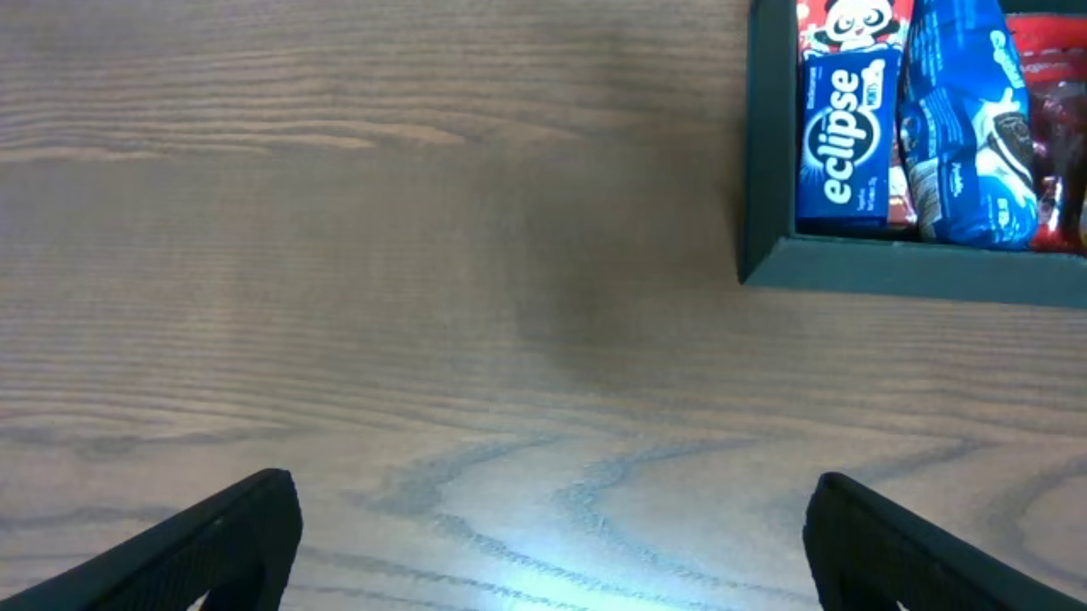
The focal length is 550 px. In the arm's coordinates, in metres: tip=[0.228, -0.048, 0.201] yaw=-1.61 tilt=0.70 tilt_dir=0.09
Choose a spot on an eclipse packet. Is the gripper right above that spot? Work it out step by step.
Eclipse packet: pixel (844, 145)
Going straight down, the gripper lands at: (585, 461)
Gap right in the picture ≈ 0.120 m
Gap up in the picture ≈ 0.140 m
Picture right, in the arm's axes = (cos(yaw), sin(yaw)) = (cos(-1.61), sin(-1.61)) = (-0.039, -0.999)
Picture up, in the arm's axes = (-sin(yaw), cos(yaw)) = (0.999, -0.039)
Move = gap right · picture right + gap up · picture up = 0.120 · (-0.039, -0.999) + 0.140 · (0.999, -0.039) = (0.135, -0.125) m
Target = tip + move = (0.228, -0.048) + (0.135, -0.125) = (0.363, -0.173) m
Distance to move = √(0.135² + (-0.125)²) = 0.184 m
Lined up (within 0.02 m)? 0.184 ≥ 0.02, so no
